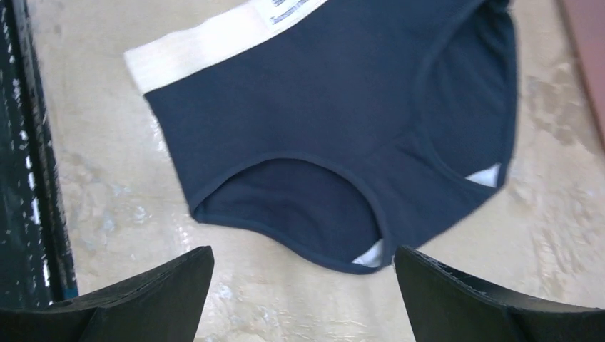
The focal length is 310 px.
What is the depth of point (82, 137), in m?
0.234
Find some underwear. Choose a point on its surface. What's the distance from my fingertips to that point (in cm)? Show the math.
Where the fingertips would meet: at (303, 251), depth ≈ 14.6 cm
Underwear: at (332, 103), depth ≈ 24.7 cm
Ahead = object depth - fingertip depth = 24.7 - 14.6 = 10.1 cm
Right of the fingertips ≈ 2.2 cm
Down from the fingertips ≈ -9.3 cm
Straight-line distance = √(ahead² + right² + down²) = √(10.1² + 2.2² + (-9.3)²) = 13.9 cm
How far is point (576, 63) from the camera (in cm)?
26.9
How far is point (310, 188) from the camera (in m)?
0.239
